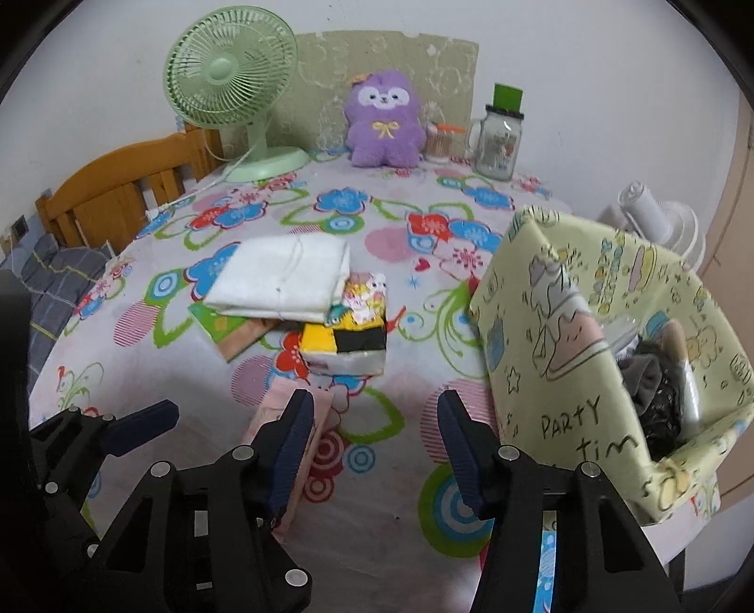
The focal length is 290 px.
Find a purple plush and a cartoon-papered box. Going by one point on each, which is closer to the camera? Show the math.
Purple plush: pixel (386, 133), depth ≈ 41.8 cm
Cartoon-papered box: pixel (349, 343), depth ≈ 16.9 cm
Depths: 16.9 < 41.8
Closer to the camera: cartoon-papered box
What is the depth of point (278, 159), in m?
0.449
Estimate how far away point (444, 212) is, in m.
0.339
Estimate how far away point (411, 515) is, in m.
0.125
